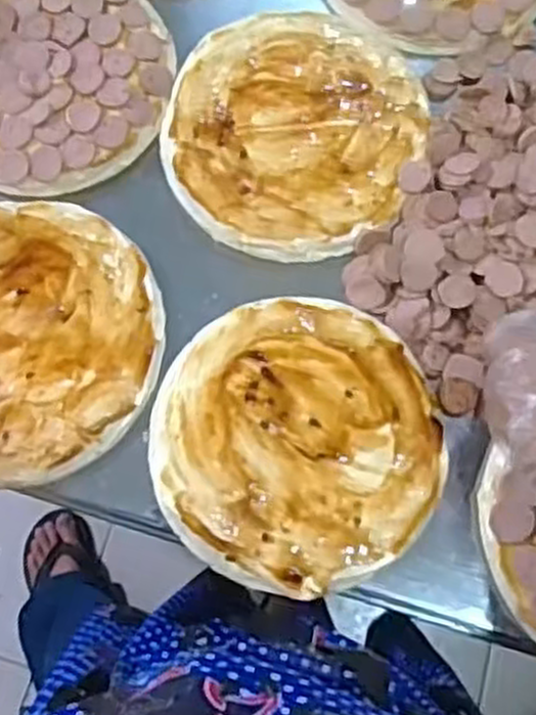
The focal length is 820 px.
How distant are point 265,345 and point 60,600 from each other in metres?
0.858

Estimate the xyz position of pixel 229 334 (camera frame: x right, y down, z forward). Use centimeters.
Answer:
(-2.8, -1.7, 58.5)

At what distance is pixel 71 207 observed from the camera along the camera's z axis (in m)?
0.598

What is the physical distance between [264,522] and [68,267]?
0.227m

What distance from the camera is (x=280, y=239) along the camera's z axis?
0.602 meters

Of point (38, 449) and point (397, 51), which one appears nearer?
point (38, 449)

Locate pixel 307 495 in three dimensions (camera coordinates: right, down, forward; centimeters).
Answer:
(2.6, 9.1, 56.8)

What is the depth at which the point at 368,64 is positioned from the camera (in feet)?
2.066

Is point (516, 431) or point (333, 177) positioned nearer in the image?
point (516, 431)

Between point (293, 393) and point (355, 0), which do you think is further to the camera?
point (355, 0)

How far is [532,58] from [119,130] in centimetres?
33.3

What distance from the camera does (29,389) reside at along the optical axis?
1.861ft

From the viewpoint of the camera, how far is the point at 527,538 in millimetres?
554

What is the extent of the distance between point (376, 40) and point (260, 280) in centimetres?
21.9

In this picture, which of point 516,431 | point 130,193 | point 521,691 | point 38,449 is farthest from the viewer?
point 521,691

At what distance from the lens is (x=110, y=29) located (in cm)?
62.3

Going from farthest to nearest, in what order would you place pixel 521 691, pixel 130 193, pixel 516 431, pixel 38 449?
1. pixel 521 691
2. pixel 130 193
3. pixel 38 449
4. pixel 516 431

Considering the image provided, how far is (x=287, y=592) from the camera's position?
55.8 centimetres

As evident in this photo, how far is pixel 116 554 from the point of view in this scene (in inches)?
52.71

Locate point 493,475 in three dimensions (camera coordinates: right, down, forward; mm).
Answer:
(149, 76, 570)

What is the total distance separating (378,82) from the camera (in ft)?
2.060

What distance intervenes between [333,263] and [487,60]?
0.212 m

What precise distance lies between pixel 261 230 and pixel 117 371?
5.79 inches
